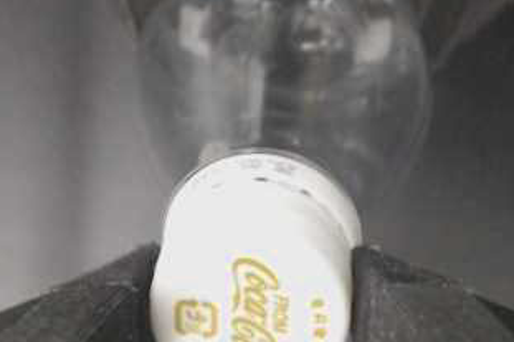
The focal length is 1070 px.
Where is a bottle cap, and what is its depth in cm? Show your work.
Position in the image: (260, 227)
Opposite edges: (158, 261), (351, 288)
Span in the image = sqrt((351 - 158)^2 + (288 - 261)^2) = 195 px
Actual span: about 3.1 cm
Distance from the camera = focal length * actual span / span in the image = 1070 * 3.1 / 195 = 17.0 cm
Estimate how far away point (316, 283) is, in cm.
17.3
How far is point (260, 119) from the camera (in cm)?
21.2
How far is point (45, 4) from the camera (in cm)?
35.4
